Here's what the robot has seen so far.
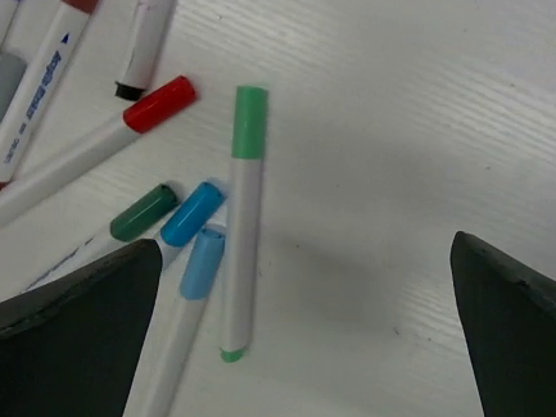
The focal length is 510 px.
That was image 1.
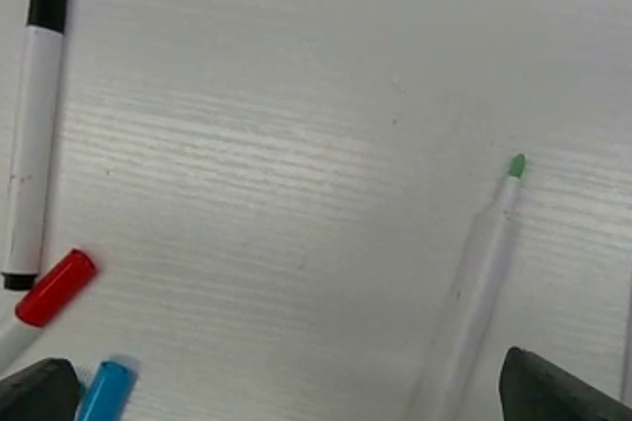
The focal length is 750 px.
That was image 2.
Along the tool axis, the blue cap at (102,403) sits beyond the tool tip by 2.0in.
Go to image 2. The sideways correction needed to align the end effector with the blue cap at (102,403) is 2.6in left.
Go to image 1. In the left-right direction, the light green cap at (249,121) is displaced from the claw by 1.0in left.
